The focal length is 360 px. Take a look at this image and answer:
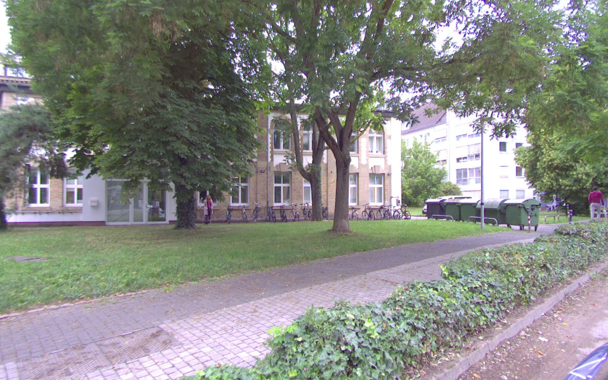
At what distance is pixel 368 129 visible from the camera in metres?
26.5

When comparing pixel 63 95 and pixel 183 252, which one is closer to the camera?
pixel 183 252

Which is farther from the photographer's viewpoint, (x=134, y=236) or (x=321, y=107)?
(x=134, y=236)

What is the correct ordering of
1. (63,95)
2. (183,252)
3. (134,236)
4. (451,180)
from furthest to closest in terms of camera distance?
(451,180)
(134,236)
(63,95)
(183,252)

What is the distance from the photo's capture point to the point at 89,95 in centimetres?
750

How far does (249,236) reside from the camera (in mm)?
11658

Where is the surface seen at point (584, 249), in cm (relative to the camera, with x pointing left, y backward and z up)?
(-516, -684, -106)

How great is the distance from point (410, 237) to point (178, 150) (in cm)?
719

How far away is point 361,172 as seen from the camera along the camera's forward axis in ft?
86.0

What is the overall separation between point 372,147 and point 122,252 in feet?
70.1

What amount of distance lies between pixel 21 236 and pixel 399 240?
1365 centimetres

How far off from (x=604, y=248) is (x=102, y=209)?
21092mm

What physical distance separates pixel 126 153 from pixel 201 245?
3015mm

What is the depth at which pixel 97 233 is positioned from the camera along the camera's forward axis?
46.0ft

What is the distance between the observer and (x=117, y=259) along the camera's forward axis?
717 cm

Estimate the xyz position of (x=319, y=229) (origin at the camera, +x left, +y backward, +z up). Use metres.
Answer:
(-0.58, -14.21, -1.48)

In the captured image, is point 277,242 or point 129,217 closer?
point 277,242

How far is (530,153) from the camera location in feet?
110

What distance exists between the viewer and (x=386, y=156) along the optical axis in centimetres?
2685

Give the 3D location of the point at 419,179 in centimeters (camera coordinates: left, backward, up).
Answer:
(-1264, -4026, 108)

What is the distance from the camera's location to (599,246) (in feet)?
26.1

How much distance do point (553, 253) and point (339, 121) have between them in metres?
7.44

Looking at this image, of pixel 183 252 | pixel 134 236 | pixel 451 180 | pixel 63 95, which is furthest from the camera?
pixel 451 180
